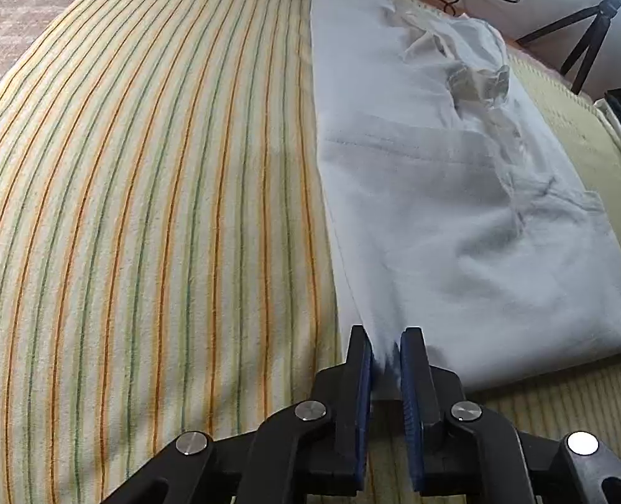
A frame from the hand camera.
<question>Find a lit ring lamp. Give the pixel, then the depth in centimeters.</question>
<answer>not in view</answer>
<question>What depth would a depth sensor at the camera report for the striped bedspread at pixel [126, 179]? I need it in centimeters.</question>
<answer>13.8</answer>
